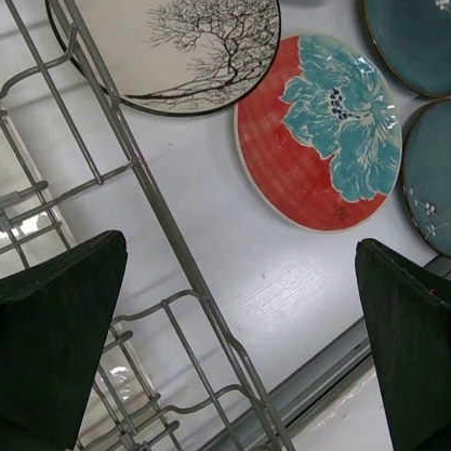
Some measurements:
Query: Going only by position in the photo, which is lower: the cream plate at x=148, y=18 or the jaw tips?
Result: The jaw tips.
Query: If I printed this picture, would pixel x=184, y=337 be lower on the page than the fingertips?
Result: Yes.
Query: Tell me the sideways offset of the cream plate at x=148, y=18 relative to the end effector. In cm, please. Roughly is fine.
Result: left: 10
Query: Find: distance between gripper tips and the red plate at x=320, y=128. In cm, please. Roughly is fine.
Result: 35
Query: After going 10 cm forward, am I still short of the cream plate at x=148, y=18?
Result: Yes.
